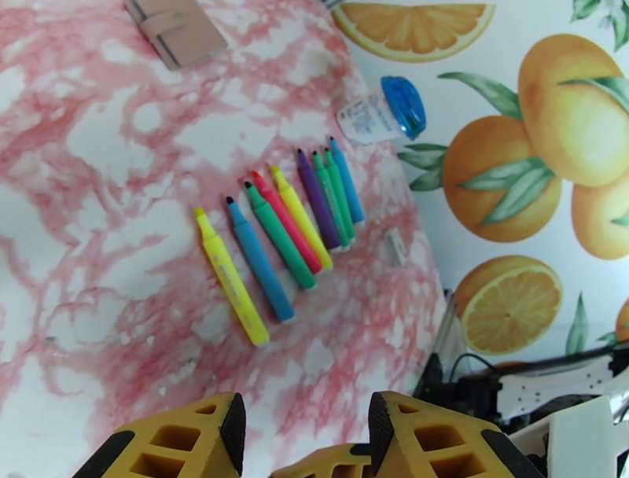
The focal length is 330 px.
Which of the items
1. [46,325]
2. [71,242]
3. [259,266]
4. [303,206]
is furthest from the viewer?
[303,206]

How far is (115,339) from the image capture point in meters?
0.184

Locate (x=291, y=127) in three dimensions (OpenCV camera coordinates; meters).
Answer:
(-0.020, -0.134, 0.374)

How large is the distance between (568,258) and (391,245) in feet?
1.425

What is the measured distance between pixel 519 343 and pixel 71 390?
2.853 ft

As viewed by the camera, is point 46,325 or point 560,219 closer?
point 46,325

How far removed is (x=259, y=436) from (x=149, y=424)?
0.224 metres

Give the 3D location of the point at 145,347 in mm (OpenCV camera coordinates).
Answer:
(-111, 71, 199)

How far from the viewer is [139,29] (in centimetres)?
22.7

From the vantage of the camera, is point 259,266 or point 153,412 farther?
point 259,266

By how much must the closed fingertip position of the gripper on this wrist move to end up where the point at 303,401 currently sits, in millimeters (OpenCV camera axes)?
(-7, 106, 211)

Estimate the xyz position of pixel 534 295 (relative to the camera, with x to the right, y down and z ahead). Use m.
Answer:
(0.515, 0.119, 0.618)

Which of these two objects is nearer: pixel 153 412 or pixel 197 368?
pixel 153 412

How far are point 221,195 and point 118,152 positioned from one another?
0.099 metres

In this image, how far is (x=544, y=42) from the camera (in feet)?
1.319

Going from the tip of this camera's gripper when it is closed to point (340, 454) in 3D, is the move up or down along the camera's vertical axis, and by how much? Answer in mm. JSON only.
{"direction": "down", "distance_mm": 43}

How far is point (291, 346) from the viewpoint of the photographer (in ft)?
1.003

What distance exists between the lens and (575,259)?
532mm

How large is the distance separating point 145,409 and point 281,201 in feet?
0.729

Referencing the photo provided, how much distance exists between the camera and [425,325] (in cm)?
56.8

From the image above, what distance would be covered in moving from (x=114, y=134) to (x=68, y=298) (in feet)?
0.403

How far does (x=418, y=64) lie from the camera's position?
57.1cm

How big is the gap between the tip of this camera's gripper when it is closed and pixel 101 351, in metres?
0.160

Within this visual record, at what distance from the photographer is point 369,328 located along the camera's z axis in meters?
0.417

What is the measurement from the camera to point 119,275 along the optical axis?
0.196 m

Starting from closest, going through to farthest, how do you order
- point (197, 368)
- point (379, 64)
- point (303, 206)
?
1. point (197, 368)
2. point (303, 206)
3. point (379, 64)

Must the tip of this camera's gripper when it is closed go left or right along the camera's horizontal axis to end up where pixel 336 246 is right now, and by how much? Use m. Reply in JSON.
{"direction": "right", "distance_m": 0.029}
